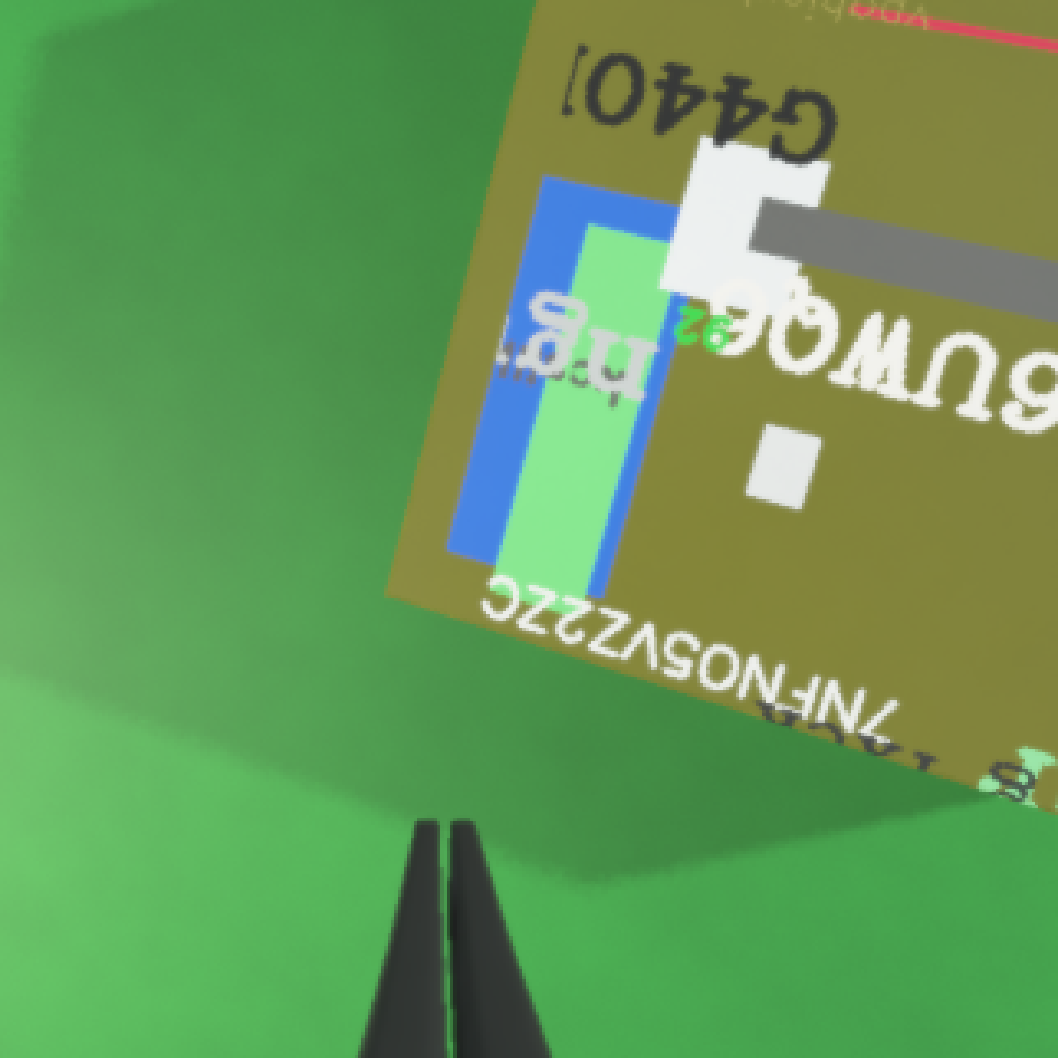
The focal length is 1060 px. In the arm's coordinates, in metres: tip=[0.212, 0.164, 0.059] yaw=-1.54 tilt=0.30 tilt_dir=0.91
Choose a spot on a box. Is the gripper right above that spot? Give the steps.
Box: at (921, 218)
Spot straight below the gripper: (561, 559)
Gap right in the picture ≈ 0.050 m
Gap up in the picture ≈ 0.068 m
Picture right, in the arm's axes = (cos(yaw), sin(yaw)) = (cos(-1.54), sin(-1.54)) = (0.031, -1.000)
Picture up, in the arm's axes = (-sin(yaw), cos(yaw)) = (1.000, 0.031)
Move = gap right * picture right + gap up * picture up = 0.050 * (0.031, -1.000) + 0.068 * (1.000, 0.031) = (0.070, -0.048) m
Goal = tip + move = (0.212, 0.164) + (0.070, -0.048) = (0.282, 0.116) m
Distance to move = sqrt(0.070^2 + (-0.048)^2) = 0.085 m
Lined up (within 0.02 m)? 0.085 >= 0.02, so no
